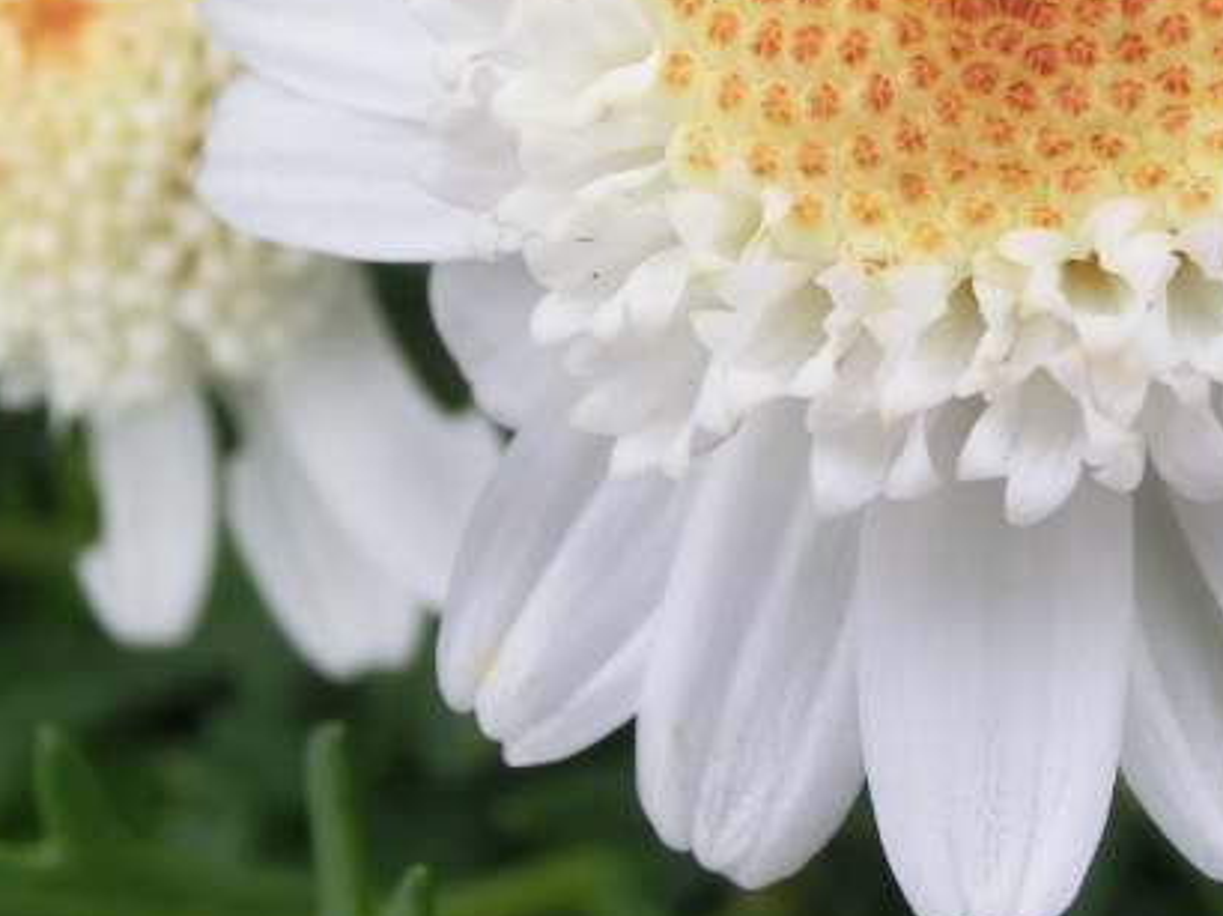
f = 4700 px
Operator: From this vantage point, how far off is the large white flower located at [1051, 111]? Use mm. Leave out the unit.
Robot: 128
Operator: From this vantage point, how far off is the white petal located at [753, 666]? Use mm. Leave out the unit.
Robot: 133
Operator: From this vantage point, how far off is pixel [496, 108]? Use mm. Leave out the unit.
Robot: 128
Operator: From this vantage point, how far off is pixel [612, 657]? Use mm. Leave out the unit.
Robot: 136
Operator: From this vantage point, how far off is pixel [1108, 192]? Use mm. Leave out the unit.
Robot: 127
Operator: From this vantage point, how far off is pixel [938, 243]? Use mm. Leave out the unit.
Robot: 127
